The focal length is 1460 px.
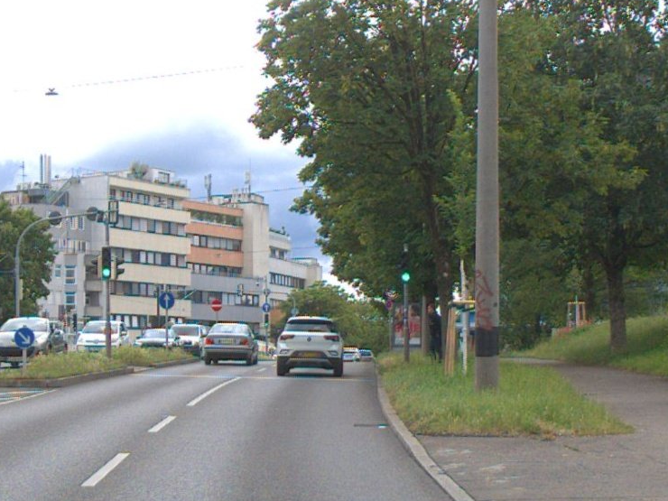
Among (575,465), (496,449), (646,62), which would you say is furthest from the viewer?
(646,62)

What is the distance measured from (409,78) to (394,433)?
1614cm

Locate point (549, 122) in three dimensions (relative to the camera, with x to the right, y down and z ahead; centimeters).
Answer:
(515, -294, 3565)

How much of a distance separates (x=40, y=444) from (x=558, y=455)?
5841 mm

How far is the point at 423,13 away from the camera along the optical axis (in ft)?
105

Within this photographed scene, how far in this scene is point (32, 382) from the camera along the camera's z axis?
93.8ft

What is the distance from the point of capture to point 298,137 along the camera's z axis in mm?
33028

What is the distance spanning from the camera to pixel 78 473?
44.6ft

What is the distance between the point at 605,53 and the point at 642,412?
18981 mm

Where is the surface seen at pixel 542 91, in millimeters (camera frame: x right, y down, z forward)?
(4878, -3543, 34802)

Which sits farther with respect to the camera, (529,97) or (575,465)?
(529,97)

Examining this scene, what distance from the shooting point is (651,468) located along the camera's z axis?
14478 mm

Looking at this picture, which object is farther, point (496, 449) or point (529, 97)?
point (529, 97)

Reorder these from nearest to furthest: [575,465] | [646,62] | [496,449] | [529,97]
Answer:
1. [575,465]
2. [496,449]
3. [529,97]
4. [646,62]

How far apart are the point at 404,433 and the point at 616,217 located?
72.8ft

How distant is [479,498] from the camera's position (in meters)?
12.2

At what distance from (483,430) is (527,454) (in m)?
2.43

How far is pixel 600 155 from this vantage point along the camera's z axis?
35.2 meters

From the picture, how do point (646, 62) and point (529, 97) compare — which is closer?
point (529, 97)

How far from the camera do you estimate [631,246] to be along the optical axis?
42.9 metres

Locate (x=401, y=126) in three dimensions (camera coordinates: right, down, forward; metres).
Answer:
(1.48, -2.62, 32.85)

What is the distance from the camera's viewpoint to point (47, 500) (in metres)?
11.7

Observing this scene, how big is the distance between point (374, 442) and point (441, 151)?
15747 millimetres
